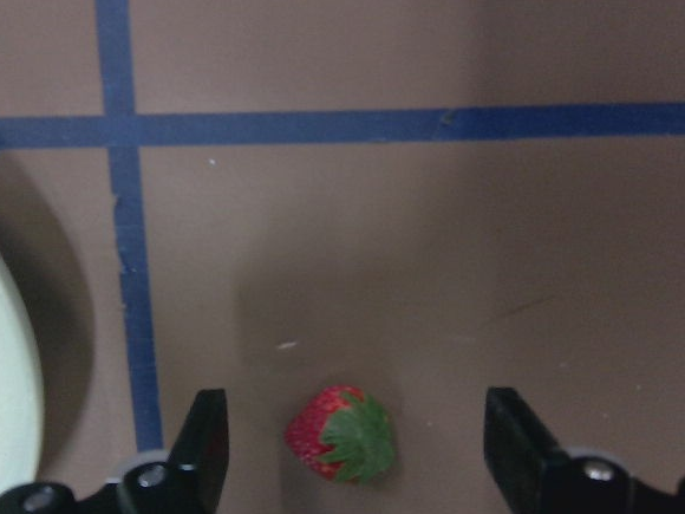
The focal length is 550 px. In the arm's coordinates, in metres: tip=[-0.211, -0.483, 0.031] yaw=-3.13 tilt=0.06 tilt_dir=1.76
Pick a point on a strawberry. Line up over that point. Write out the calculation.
Strawberry: pixel (339, 435)
Spot straight below the gripper: (350, 364)
Offset right in the picture ≈ -0.004 m
Offset up in the picture ≈ -0.022 m
Picture right, in the arm's axes = (cos(yaw), sin(yaw)) = (cos(-3.13), sin(-3.13)) = (-1.000, -0.012)
Picture up, in the arm's axes = (-sin(yaw), cos(yaw)) = (0.012, -1.000)
Move = offset right × picture right + offset up × picture up = -0.004 × (-1.000, -0.012) + (-0.022) × (0.012, -1.000) = (0.004, 0.022) m
Goal = tip + move = (-0.211, -0.483) + (0.004, 0.022) = (-0.207, -0.461) m
Length of the move = √(0.004² + 0.022²) = 0.022 m
Lined up before the move (within 0.02 m)? 0.022 ≥ 0.02, so no
